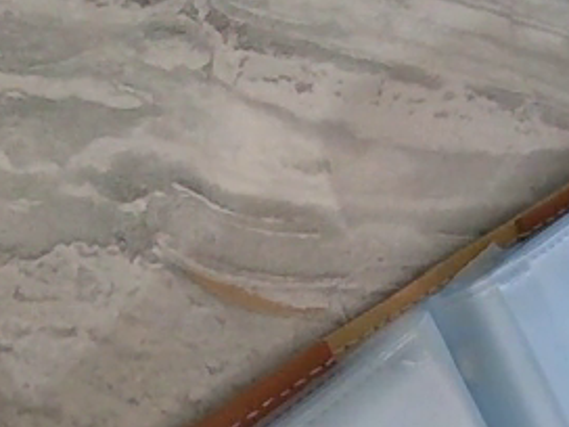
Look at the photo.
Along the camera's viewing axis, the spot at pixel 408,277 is 132 millimeters out.
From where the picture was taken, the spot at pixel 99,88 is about 108 millimeters away.
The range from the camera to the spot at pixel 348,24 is 135 millimeters.
